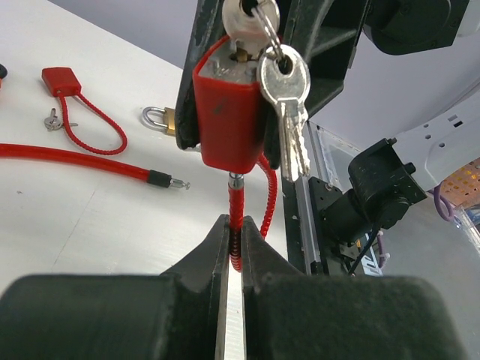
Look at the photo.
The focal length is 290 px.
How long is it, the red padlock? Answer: 1.5 inches
